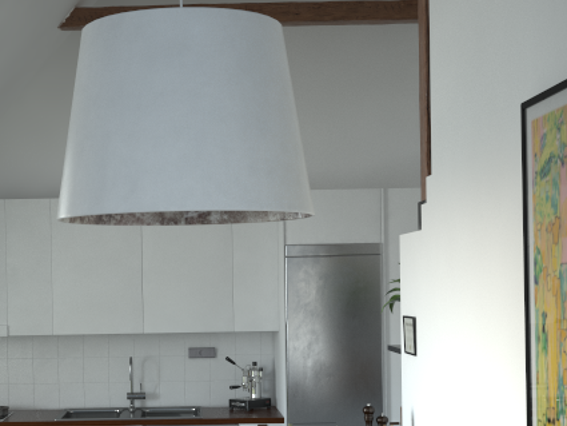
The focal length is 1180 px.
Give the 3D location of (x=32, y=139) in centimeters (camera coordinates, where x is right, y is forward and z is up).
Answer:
(-175, 822, 52)

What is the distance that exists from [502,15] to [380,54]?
14.4ft

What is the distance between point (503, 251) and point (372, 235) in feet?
11.7

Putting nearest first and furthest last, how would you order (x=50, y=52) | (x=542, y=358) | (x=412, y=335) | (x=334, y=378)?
(x=542, y=358) → (x=412, y=335) → (x=334, y=378) → (x=50, y=52)

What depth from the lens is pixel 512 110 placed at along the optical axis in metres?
3.96

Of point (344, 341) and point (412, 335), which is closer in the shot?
point (412, 335)

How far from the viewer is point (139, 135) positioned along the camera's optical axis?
9.56 ft

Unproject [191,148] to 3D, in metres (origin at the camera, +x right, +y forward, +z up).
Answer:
(-0.23, 2.90, 0.16)

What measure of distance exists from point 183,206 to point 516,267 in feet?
4.76

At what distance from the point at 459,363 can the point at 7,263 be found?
3926 mm

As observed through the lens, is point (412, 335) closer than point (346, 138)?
Yes

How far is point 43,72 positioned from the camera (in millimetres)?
8258

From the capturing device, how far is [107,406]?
8.15 meters

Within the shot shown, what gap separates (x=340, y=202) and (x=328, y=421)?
1391mm

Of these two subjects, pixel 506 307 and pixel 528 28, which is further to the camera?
pixel 506 307

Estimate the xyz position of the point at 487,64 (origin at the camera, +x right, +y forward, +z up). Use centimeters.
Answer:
(71, 428, 51)

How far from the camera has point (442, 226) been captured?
500 centimetres

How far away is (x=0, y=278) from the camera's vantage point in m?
7.69

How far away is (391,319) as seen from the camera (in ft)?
25.0

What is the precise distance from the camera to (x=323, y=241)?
7.59 metres

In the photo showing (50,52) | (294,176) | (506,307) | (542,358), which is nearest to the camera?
(294,176)

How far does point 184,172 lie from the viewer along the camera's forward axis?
2.88 metres

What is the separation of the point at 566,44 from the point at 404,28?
16.8ft
